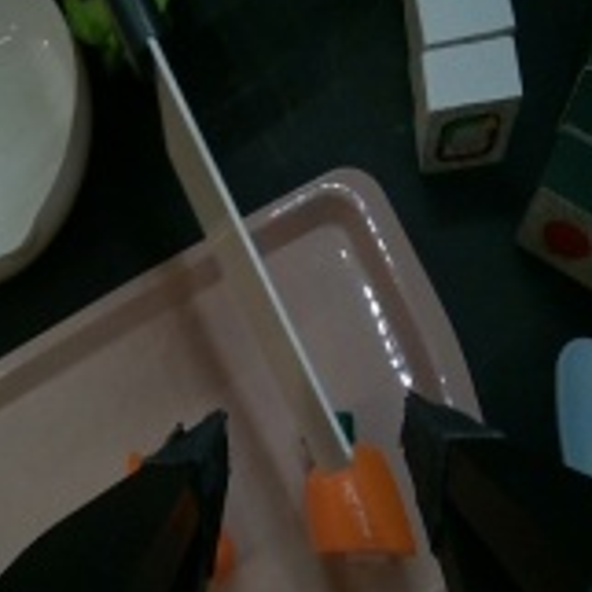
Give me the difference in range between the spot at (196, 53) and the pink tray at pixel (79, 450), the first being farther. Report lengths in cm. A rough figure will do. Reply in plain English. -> It's 6 cm farther away.
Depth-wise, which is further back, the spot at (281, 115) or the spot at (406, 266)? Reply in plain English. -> The spot at (281, 115) is the more distant one.
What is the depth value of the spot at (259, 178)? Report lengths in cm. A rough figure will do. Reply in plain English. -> The depth is 27 cm.
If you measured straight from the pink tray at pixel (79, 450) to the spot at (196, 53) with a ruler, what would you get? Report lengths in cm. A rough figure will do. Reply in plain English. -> I get 16 cm.
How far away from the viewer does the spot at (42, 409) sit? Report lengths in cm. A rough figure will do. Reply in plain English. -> Roughly 25 cm from the viewpoint.
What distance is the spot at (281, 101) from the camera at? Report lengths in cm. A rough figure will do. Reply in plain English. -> 29 cm or so.
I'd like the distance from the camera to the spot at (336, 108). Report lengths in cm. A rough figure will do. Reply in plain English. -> It's roughly 28 cm from the lens.
